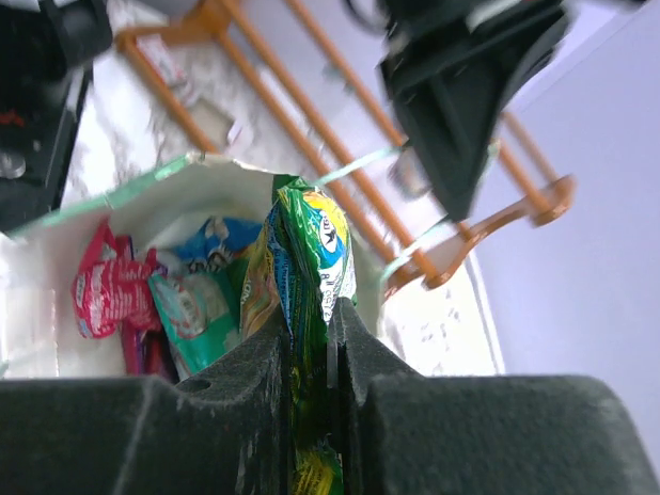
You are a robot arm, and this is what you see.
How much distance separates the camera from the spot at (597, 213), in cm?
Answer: 71.0 cm
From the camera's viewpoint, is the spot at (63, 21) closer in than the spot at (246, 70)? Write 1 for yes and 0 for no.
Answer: 1
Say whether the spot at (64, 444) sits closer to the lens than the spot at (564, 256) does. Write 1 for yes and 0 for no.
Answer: 1
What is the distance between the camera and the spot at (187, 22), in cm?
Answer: 58.4 cm
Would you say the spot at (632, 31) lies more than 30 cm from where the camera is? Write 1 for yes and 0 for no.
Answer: 1
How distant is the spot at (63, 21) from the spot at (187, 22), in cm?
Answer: 26.7 cm
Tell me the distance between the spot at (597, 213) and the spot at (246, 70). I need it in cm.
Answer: 63.3 cm
